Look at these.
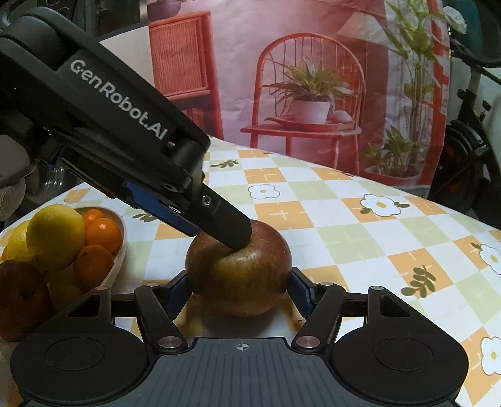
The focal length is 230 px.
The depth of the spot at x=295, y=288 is 12 centimetres.
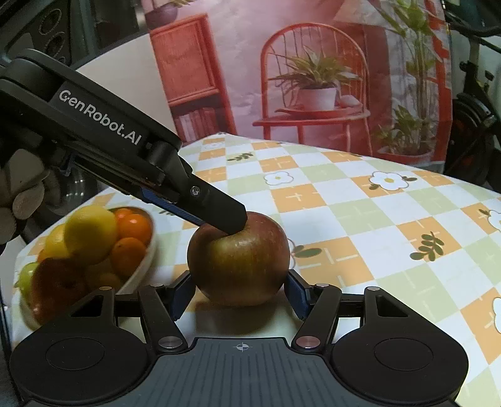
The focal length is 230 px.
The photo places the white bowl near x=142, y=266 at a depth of 19 centimetres.
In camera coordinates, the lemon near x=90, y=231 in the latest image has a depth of 18 centimetres.
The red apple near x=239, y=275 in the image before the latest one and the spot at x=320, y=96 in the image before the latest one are 79 centimetres apart.
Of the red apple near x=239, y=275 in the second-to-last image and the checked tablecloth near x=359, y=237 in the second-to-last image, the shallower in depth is the red apple.
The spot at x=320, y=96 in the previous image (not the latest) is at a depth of 70 centimetres.
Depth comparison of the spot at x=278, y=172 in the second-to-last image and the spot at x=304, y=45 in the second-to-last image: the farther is the spot at x=304, y=45 in the second-to-last image.
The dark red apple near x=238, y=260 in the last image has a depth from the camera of 11 centimetres.
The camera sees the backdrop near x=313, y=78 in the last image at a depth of 68 centimetres.
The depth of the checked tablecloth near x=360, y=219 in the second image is 21 centimetres.
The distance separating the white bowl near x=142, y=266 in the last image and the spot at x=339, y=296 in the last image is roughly 16 centimetres.
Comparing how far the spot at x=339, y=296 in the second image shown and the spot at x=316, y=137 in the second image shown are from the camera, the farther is the spot at x=316, y=137 in the second image shown.
